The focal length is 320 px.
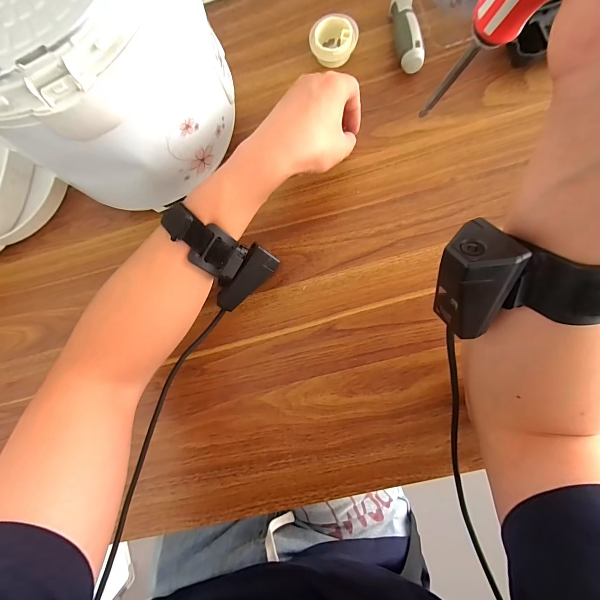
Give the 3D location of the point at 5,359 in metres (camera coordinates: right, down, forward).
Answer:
(-0.355, 0.072, 0.375)

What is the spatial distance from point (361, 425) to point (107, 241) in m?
0.362

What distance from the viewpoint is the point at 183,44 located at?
9.59 inches

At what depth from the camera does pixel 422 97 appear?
36.2 cm

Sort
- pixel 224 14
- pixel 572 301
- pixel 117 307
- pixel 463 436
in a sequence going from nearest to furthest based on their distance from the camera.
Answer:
1. pixel 572 301
2. pixel 117 307
3. pixel 463 436
4. pixel 224 14

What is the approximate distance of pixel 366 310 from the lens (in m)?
0.334

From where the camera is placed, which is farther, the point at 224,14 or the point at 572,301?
the point at 224,14

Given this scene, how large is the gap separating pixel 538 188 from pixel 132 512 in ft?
1.461

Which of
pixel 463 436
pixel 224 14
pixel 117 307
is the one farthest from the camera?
pixel 224 14

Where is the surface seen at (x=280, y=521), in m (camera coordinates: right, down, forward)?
(-0.026, 0.292, 0.411)

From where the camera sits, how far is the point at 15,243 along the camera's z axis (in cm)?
38.7

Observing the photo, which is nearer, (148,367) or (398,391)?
(148,367)

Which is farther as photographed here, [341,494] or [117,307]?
[341,494]

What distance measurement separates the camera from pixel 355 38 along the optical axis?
1.186 ft

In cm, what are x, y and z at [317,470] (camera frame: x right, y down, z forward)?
(1.8, 17.4, 31.9)

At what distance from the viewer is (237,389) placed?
1.113ft

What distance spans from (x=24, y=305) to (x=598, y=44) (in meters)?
0.521

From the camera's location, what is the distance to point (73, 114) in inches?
8.12

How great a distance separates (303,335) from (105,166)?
23.9 cm

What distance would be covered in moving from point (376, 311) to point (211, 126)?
0.800 feet

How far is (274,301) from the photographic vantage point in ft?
1.143

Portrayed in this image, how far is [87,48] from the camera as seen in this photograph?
192 millimetres

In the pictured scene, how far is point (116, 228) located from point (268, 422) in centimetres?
29.2
